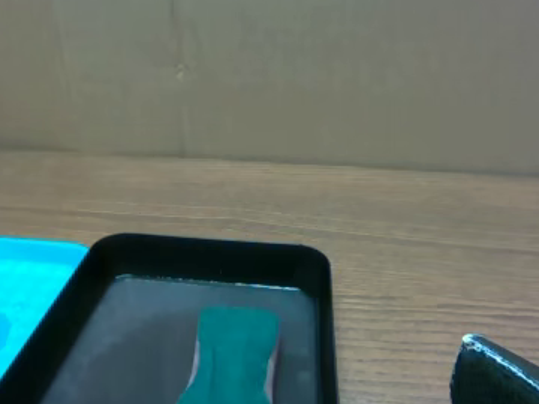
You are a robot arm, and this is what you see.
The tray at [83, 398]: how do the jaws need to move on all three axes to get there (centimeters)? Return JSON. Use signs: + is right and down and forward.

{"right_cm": -8, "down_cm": 18, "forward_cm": 15}

